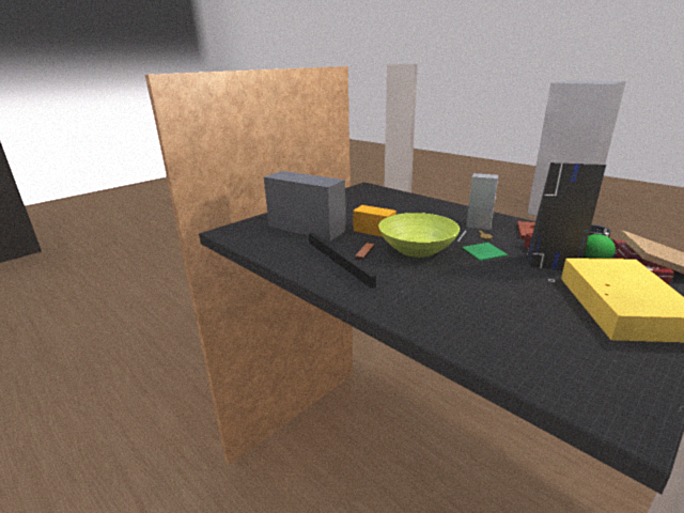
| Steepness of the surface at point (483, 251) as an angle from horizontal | 0 degrees |
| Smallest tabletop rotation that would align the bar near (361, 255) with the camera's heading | 23 degrees |
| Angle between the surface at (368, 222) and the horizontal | 90 degrees |
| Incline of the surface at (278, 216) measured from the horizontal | 90 degrees |
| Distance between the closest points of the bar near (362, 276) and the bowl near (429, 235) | 8.7 cm |
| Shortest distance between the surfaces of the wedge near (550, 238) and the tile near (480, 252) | 3.8 cm |
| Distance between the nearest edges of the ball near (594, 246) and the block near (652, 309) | 3.8 cm |
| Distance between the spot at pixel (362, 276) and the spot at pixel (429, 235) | 23.3 cm |
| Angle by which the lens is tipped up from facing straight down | 65 degrees |
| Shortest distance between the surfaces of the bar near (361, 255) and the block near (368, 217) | 6.1 cm |
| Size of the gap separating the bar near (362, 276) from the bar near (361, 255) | 3.1 cm |
